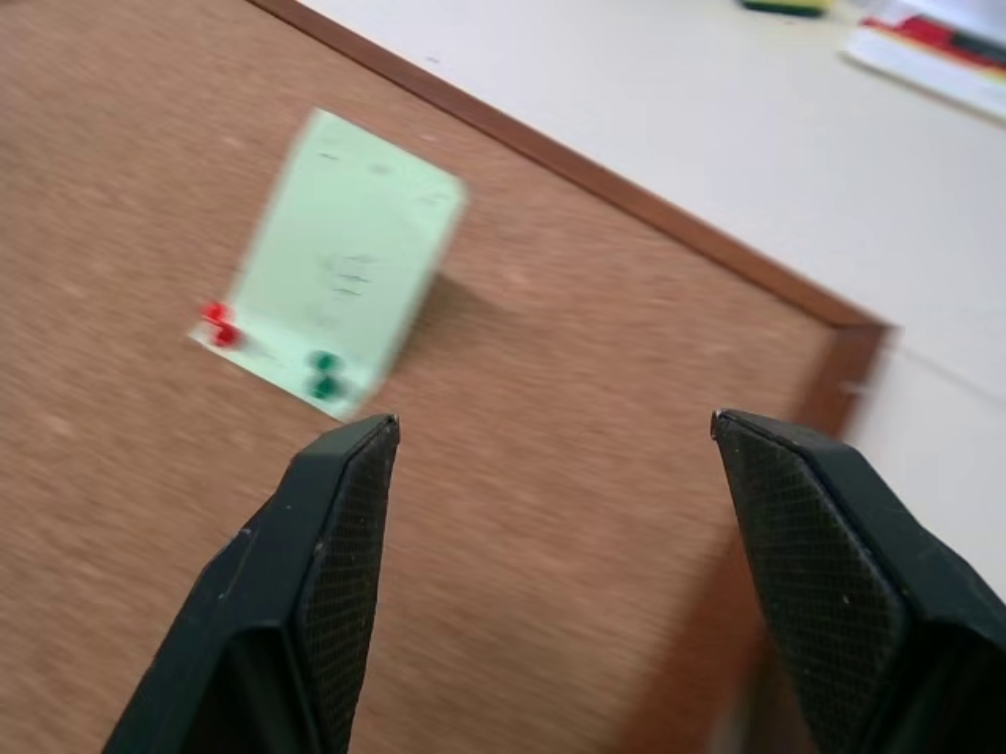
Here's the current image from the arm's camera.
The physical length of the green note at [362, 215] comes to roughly seven centimetres.
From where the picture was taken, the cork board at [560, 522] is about fifteen centimetres away.
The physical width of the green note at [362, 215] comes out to five centimetres.
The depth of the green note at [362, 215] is eighteen centimetres.
